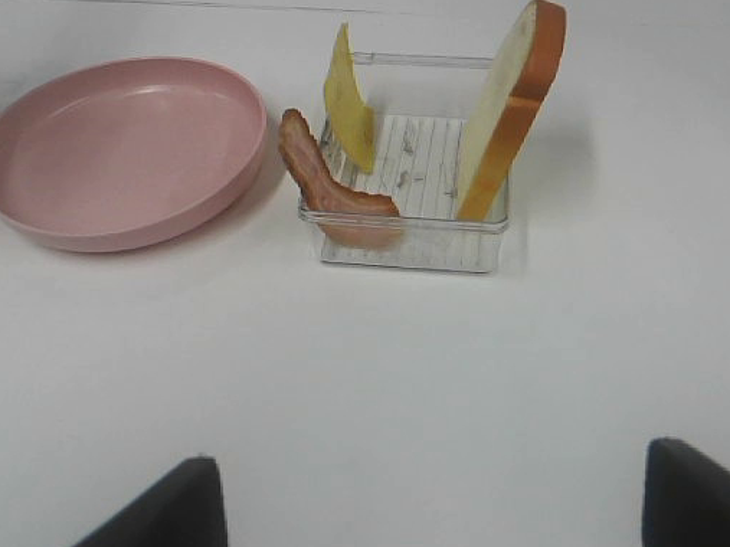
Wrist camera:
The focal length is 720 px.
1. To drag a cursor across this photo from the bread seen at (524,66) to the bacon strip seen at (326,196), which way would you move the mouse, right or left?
left
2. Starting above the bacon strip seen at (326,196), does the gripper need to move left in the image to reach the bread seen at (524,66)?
no
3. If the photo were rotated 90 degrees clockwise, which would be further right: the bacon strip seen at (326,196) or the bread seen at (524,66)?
the bread
